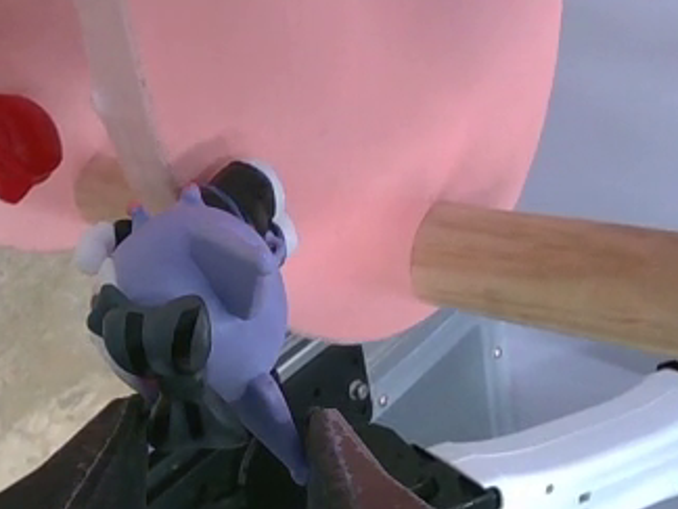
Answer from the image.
Prompt: Verify: the surface at (674, 112) has smaller depth from the camera than the surface at (492, 34).
(A) Yes (B) No
Response: B

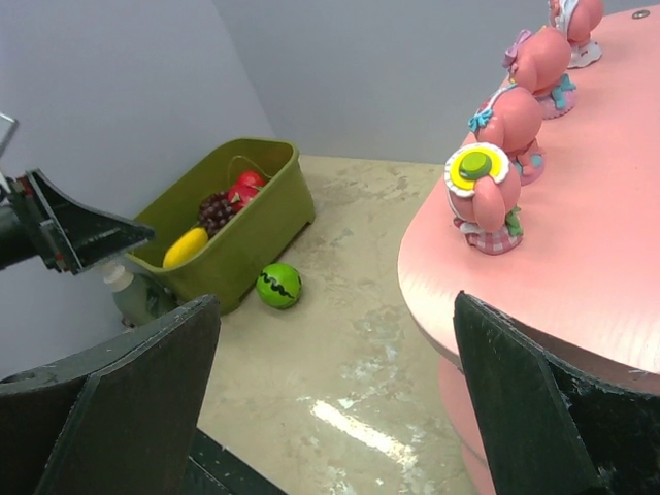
Prompt: Verify: the surface at (142, 310) has smaller depth from the camera than the surface at (437, 408).
(A) Yes (B) No
Response: B

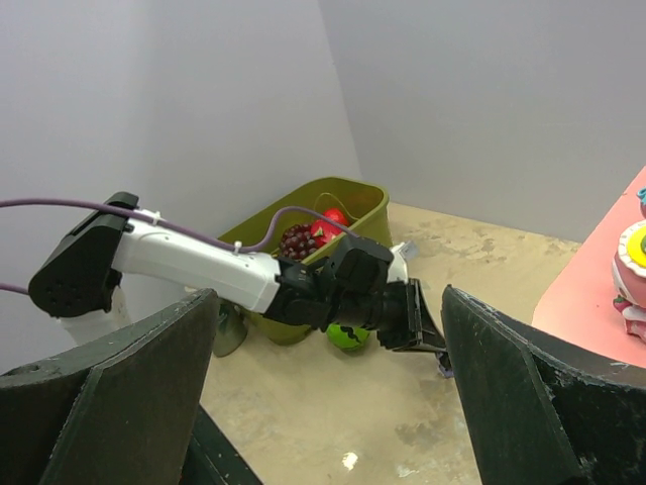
Prompt: Verify: the surface at (88, 415) has smaller depth from the camera than the surface at (435, 198).
(A) No (B) Yes
Response: B

